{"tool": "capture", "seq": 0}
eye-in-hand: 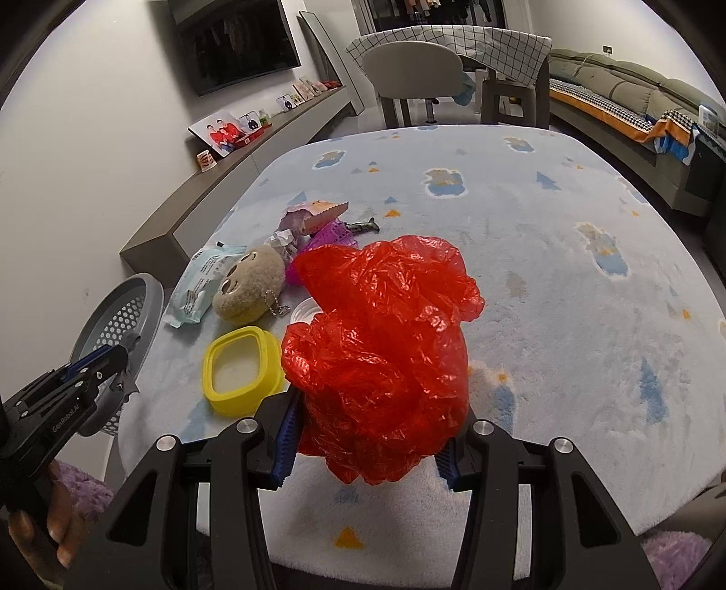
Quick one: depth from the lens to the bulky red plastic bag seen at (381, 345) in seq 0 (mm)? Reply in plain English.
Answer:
The bulky red plastic bag seen at (381, 345) in seq 0 sits about 80 mm away.
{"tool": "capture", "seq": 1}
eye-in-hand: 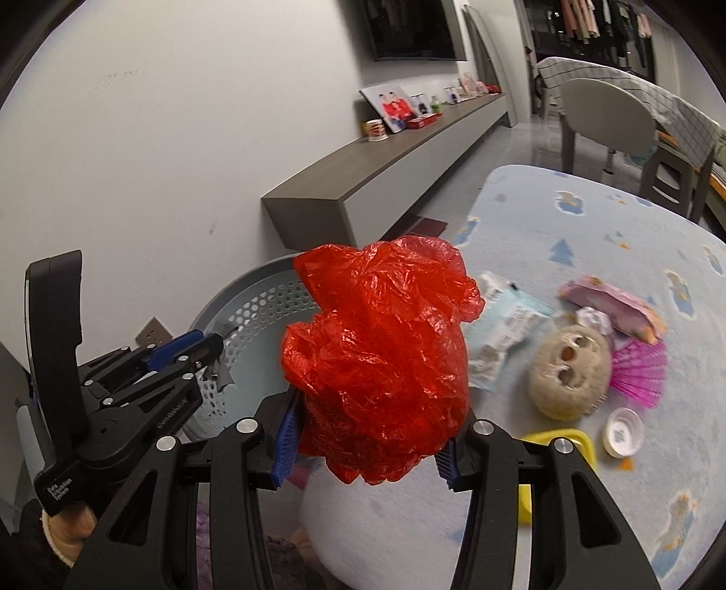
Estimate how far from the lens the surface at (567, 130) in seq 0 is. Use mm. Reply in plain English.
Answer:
Its depth is about 1481 mm.
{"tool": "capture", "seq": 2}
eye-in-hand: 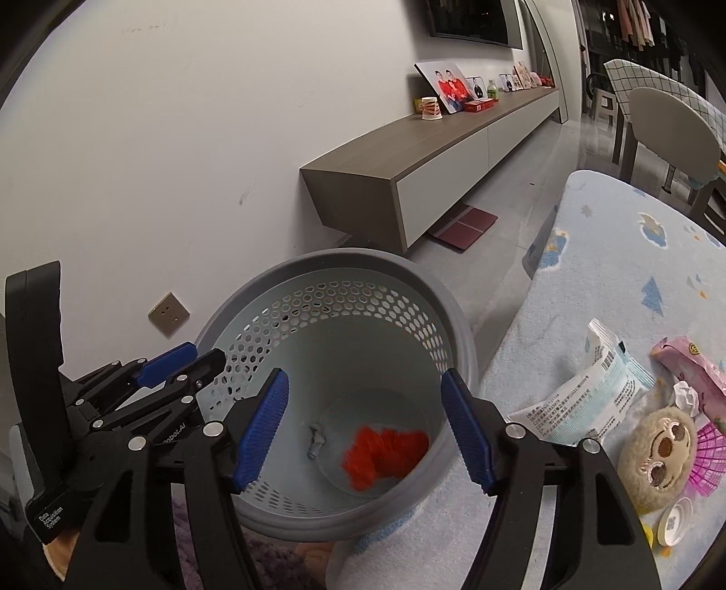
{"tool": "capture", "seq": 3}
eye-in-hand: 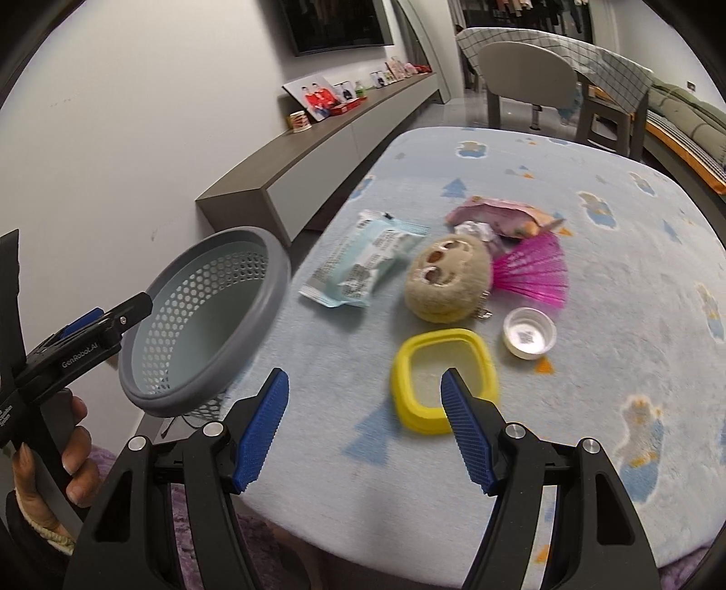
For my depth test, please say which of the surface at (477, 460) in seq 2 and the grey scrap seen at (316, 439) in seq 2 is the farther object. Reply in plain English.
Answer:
Looks like the grey scrap seen at (316, 439) in seq 2.
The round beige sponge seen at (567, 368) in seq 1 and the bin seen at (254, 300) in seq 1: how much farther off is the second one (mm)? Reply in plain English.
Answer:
The bin seen at (254, 300) in seq 1 sits 224 mm further back.
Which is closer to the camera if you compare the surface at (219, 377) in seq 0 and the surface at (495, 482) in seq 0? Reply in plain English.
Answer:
The nearer one is the surface at (495, 482) in seq 0.
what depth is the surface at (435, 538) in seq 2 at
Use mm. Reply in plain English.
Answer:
122 mm, roughly.
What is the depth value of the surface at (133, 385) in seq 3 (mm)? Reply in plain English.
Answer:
About 225 mm.
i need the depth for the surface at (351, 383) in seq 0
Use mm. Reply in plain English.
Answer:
It's roughly 77 mm from the lens.
